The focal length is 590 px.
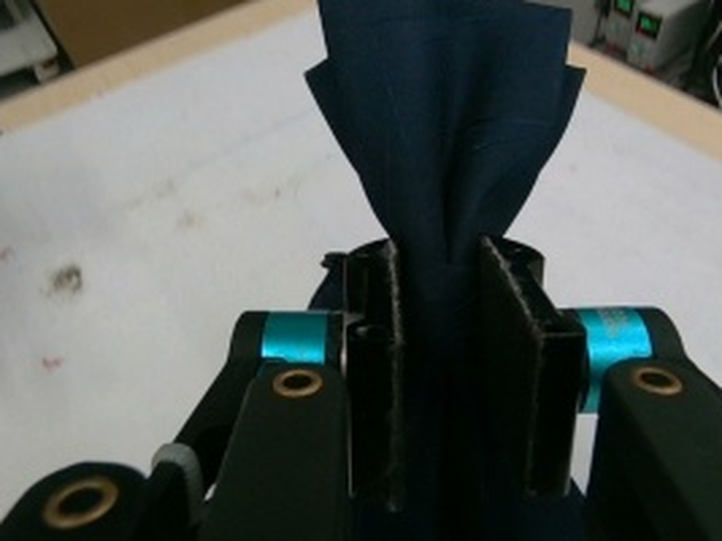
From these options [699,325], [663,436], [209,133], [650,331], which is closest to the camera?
[663,436]

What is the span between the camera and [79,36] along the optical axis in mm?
1663

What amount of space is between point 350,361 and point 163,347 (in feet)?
0.773

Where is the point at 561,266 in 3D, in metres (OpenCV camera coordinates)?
(0.102, -0.002, 0.297)

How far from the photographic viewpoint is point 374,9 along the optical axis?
96 mm

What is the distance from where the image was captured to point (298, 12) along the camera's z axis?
53.4 cm

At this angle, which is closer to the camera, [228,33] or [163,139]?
[163,139]

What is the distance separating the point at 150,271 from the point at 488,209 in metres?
0.260

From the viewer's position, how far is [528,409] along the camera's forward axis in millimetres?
79

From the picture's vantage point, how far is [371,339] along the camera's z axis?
7.8cm

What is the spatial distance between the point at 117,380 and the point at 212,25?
38.0 cm

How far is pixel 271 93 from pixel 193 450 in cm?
39.9

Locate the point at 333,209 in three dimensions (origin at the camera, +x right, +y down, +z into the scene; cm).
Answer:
(-1.6, -3.5, 34.2)

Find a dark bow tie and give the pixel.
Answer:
(450,117)

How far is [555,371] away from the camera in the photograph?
0.076 meters

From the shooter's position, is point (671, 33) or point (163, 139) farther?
point (671, 33)

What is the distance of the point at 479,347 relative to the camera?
0.338 ft

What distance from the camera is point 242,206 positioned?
0.354 metres
